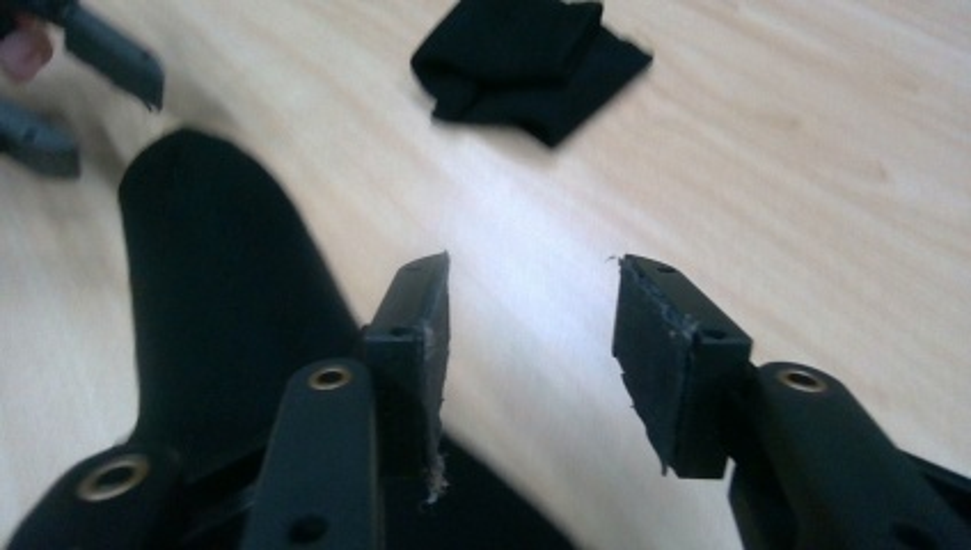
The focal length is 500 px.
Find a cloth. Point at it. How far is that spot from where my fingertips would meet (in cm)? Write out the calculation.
Where the fingertips would meet: at (524, 303), depth ~ 11.2 cm
Cloth: at (520, 63), depth ~ 22.1 cm
Ahead = object depth - fingertip depth = 22.1 - 11.2 = 10.9 cm
Right of the fingertips ~ 0.7 cm
Down from the fingertips ~ -10.1 cm
Distance = sqrt(ahead**2 + right**2 + down**2) = sqrt(10.9**2 + 0.7**2 + (-10.1)**2) = 14.9 cm
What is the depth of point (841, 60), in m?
0.25
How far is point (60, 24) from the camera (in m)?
0.19
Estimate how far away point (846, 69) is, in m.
0.25
